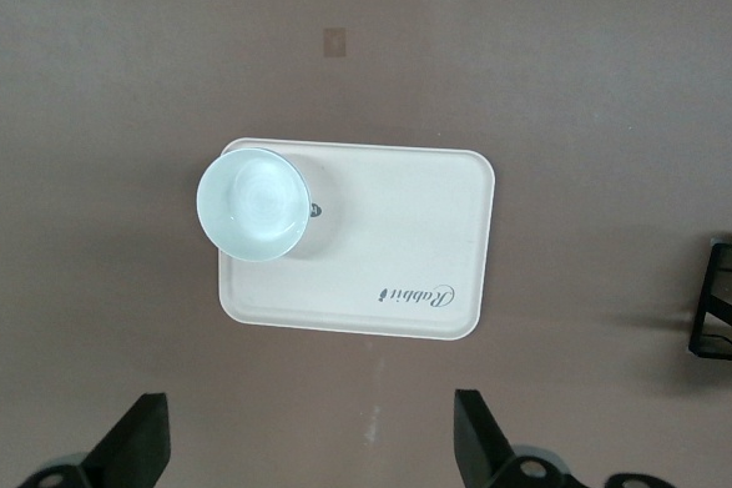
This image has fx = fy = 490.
How far apart sideways are the gripper tips and the white bowl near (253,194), and in what direction? left by 9.1 centimetres
If I'm looking through this camera, how far away is the white bowl? 53.8 centimetres
Robot, how far up or down in your own frame do you need to shift to line up with the white bowl? up by 5.5 centimetres
